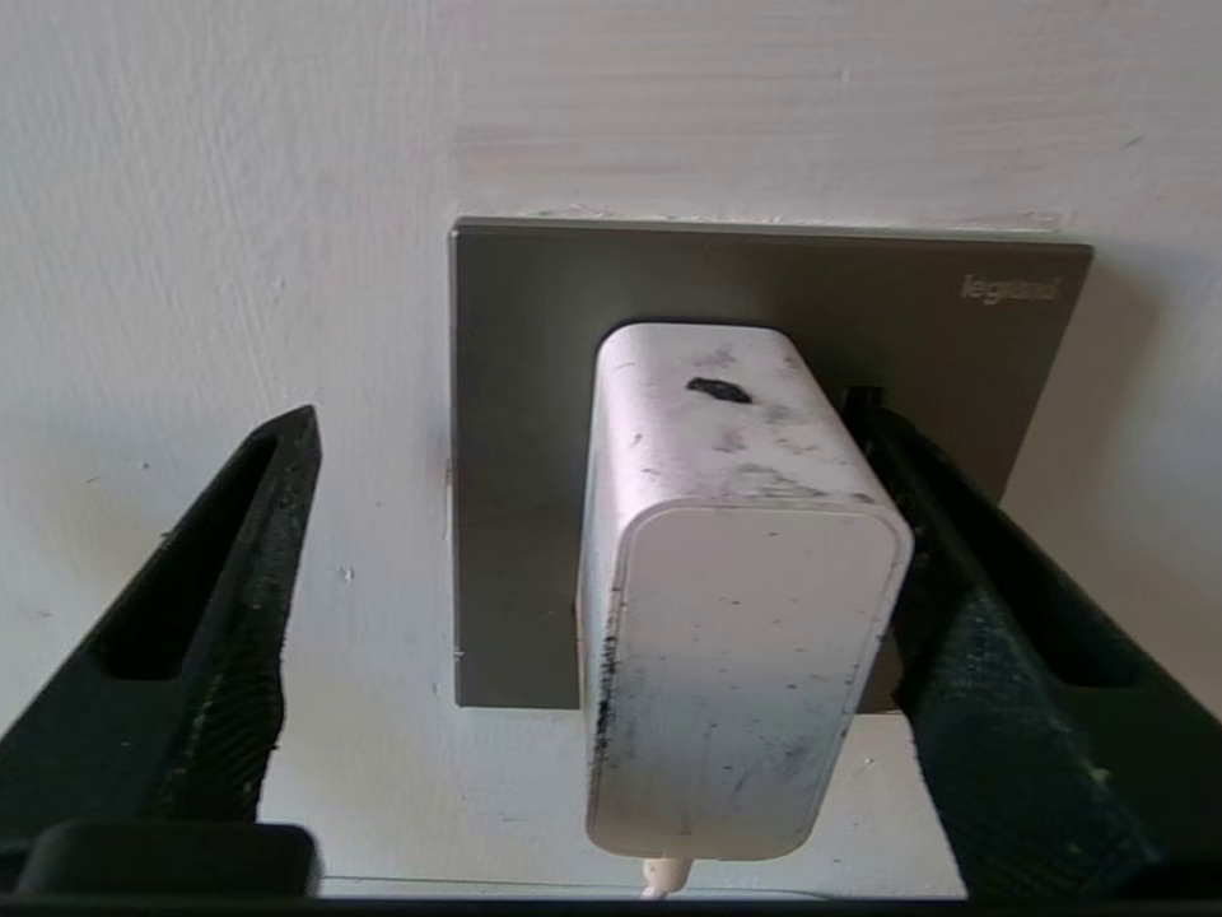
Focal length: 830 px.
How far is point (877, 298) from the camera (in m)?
0.12
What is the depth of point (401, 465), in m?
0.14
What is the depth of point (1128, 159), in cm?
11.5
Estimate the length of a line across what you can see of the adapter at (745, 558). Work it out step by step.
Physical span ~ 7.1 cm
Edge pixels: (721, 860), (764, 328)
Apparent span = sqrt((764 - 721)**2 + (860 - 328)**2) = 534 px
